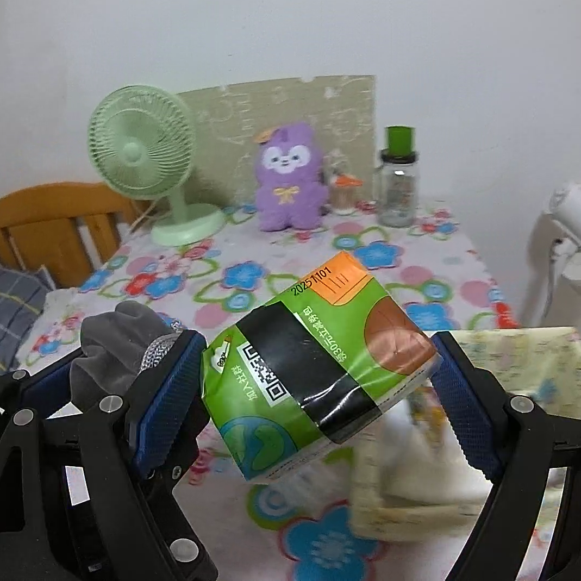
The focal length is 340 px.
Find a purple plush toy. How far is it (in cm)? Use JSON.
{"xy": [289, 176], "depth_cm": 61.9}
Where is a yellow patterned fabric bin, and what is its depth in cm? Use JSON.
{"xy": [526, 364], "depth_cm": 25.1}
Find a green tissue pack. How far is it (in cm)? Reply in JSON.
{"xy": [319, 364], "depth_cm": 9.7}
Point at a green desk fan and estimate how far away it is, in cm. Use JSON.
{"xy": [145, 157], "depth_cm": 49.6}
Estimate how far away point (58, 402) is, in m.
0.097
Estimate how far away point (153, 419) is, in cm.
6.8
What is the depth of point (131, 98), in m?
0.449
